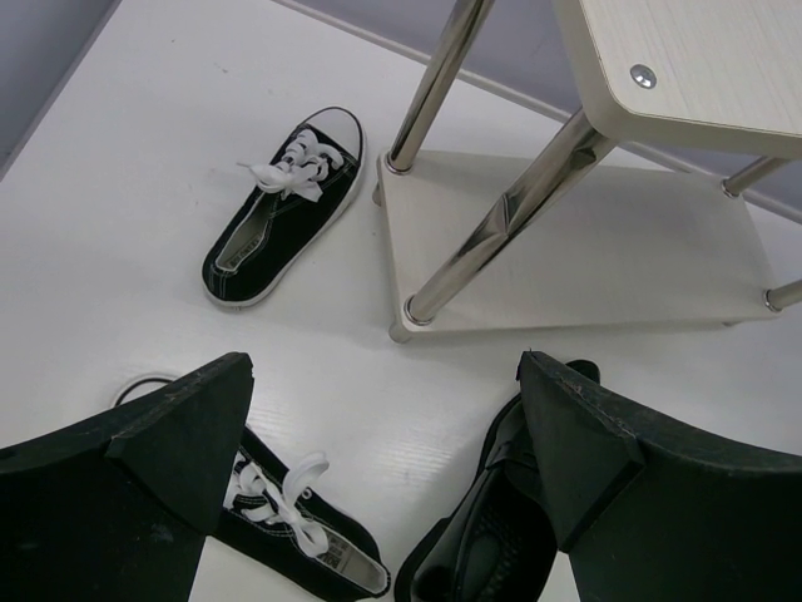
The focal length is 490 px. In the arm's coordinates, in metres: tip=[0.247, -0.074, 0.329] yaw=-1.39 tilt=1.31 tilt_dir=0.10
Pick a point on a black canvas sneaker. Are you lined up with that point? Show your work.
Black canvas sneaker: at (307, 187)
Spot straight below the gripper: (288, 465)
Offset right in the image ≈ -0.011 m, ignoring height (the point only appears right of the landing spot because of the viewpoint)
Offset up in the image ≈ 0.240 m
Image right, in the arm's axes = (cos(yaw), sin(yaw)) = (cos(-1.39), sin(-1.39)) = (0.180, -0.984)
Image up, in the arm's axes = (-sin(yaw), cos(yaw)) = (0.984, 0.180)
Move = offset right × image right + offset up × image up = -0.011 × (0.180, -0.984) + 0.240 × (0.984, 0.180) = (0.234, 0.054) m
New position = tip + move = (0.247, -0.074) + (0.234, 0.054) = (0.481, -0.020) m
Distance to move = √(0.234² + 0.054²) = 0.240 m
Lined up (within 0.02 m)? 0.240 ≥ 0.02, so no
